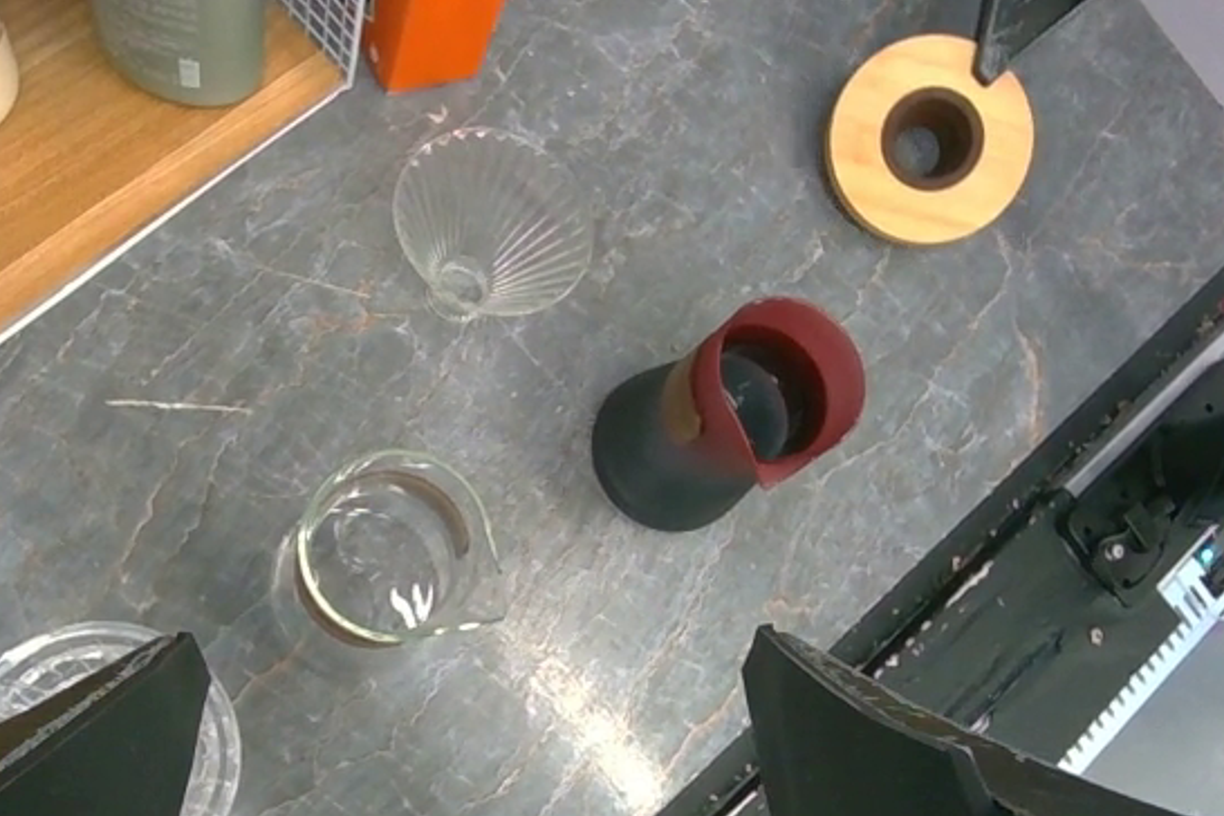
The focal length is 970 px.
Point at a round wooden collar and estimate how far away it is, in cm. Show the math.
Position in the image: (913, 93)
Endpoints: (828, 138), (1032, 138)
Size in pixels = 1032 − 828 = 204 px
True size ≈ 12.2 cm
Depth = focal length × true size / size in pixels = 970 × 12.2 / 204 = 58.0 cm
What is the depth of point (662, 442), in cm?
46.5
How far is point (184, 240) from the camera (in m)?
0.496
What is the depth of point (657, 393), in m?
0.481
